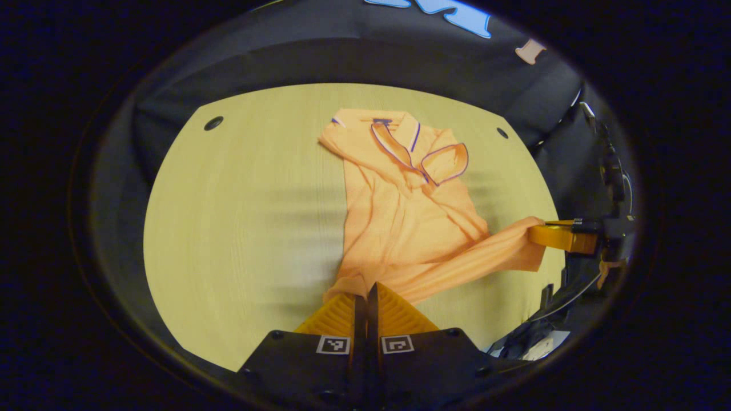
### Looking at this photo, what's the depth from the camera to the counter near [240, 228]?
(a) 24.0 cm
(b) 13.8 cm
a

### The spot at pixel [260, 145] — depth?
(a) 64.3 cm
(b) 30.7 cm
b

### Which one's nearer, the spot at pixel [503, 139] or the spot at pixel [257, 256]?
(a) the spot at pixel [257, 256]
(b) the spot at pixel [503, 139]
a

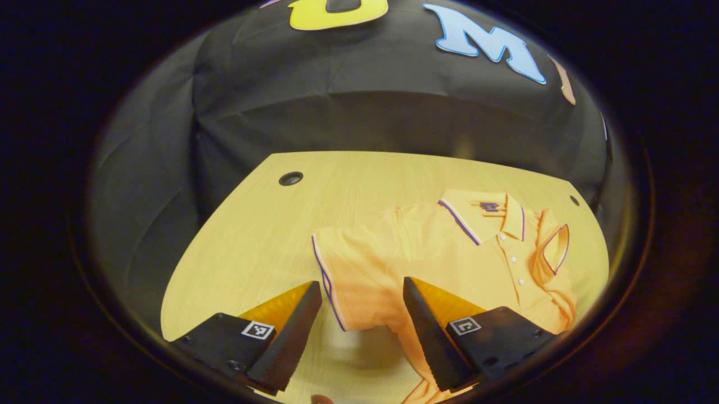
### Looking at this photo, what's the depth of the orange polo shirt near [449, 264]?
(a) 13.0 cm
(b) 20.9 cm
b

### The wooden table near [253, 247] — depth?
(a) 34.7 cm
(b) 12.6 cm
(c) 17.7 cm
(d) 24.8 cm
d

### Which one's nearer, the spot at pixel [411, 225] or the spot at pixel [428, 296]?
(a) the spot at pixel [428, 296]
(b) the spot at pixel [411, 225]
a

